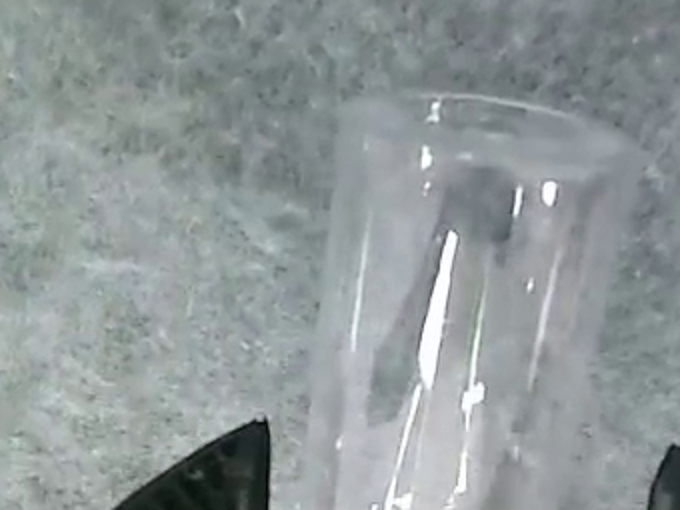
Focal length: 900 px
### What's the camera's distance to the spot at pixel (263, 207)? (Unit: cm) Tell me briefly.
Roughly 17.0 cm from the viewpoint.

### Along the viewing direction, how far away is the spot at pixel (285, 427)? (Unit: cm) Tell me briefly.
Maybe 17.9 cm.

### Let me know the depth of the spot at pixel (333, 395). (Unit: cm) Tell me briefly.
It's about 17.5 cm away.

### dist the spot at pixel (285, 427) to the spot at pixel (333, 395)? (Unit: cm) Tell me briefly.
About 1.3 cm apart.

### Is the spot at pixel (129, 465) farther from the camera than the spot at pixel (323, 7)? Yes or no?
Yes.

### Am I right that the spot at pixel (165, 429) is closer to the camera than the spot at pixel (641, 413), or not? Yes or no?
No.

